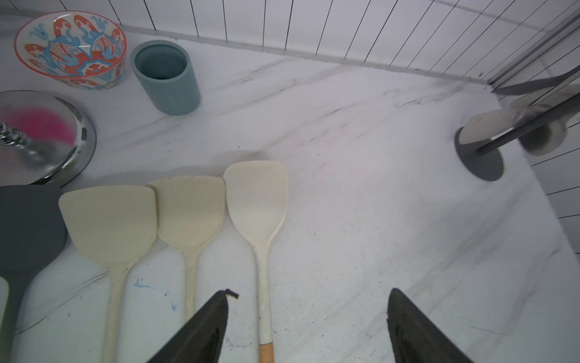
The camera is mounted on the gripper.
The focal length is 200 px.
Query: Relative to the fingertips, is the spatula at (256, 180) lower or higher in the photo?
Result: Higher
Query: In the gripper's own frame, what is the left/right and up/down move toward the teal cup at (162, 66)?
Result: Left by 21.6 cm / up by 9.6 cm
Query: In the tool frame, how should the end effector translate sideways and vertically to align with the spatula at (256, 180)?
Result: Left by 6.3 cm / down by 4.5 cm
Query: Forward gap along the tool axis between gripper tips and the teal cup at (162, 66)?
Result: About 29.7 cm
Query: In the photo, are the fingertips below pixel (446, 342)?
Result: No
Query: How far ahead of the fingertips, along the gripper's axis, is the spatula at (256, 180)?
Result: About 20.5 cm
